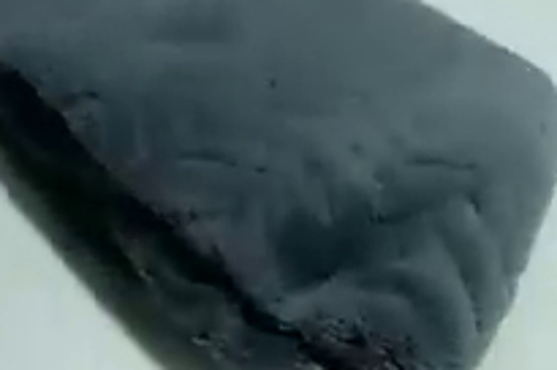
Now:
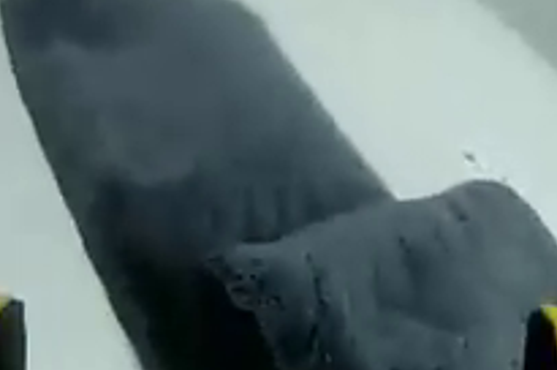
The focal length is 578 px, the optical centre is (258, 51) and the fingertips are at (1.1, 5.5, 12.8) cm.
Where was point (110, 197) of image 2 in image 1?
out of view
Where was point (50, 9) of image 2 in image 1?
out of view
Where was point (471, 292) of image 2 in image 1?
[263, 12]
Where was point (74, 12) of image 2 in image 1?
out of view
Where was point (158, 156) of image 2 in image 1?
out of view
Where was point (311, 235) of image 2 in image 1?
[89, 13]
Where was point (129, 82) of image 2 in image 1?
out of view
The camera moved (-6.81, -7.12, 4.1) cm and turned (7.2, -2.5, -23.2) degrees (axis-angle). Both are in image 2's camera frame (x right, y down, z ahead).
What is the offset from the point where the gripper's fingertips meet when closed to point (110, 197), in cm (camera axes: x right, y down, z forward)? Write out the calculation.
Same point in image 1: out of view, so can't triangulate
Depth ≈ 19.4 cm
Right of the camera ≈ -5.2 cm
Down from the camera ≈ 5.1 cm
From the fingertips = (right, down, depth) − fingertips = (-5.2, 5.1, 19.4) − (1.1, 5.5, 12.8) = (-6.3, -0.4, 6.6) cm
Is that point where the fingertips would close? no
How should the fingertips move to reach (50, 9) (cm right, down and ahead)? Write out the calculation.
Same point in image 1: out of view, so can't triangulate
Depth ≈ 26.3 cm
Right of the camera ≈ -9.9 cm
Down from the camera ≈ -2.0 cm
From the fingertips = (right, down, depth) − fingertips = (-9.9, -2.0, 26.3) − (1.1, 5.5, 12.8) = (-11.0, -7.5, 13.5) cm
Is that point where the fingertips would close? no
